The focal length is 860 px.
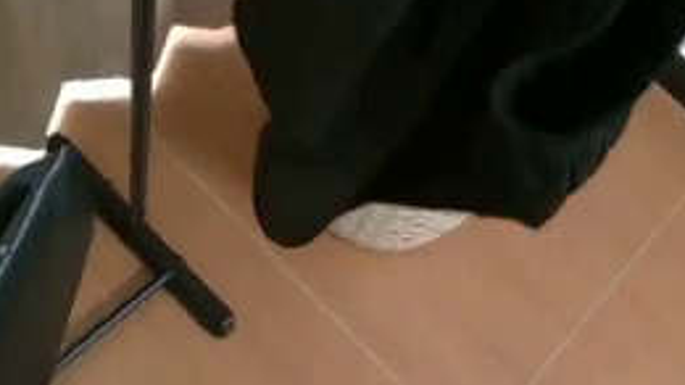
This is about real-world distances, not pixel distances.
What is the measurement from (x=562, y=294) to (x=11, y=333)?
144.5 centimetres

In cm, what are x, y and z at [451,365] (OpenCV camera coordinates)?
(17.8, 27.8, 138.3)

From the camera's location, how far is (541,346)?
1444mm

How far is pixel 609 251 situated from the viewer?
156.9 centimetres

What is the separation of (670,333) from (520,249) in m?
0.311

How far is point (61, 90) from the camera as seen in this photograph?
4.492ft

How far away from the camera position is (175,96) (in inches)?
58.06

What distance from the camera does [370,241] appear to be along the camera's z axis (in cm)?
139.0

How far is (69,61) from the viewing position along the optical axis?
4.349ft

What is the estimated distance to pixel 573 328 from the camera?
1478 mm

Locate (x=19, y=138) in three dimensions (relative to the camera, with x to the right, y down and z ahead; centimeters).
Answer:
(-48.5, -8.2, 130.7)

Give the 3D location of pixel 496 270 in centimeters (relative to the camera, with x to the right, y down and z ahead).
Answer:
(26.8, 13.4, 148.9)

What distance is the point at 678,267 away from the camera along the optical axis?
5.226 feet

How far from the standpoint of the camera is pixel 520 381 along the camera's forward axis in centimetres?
140.4

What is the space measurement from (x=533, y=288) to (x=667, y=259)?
293mm
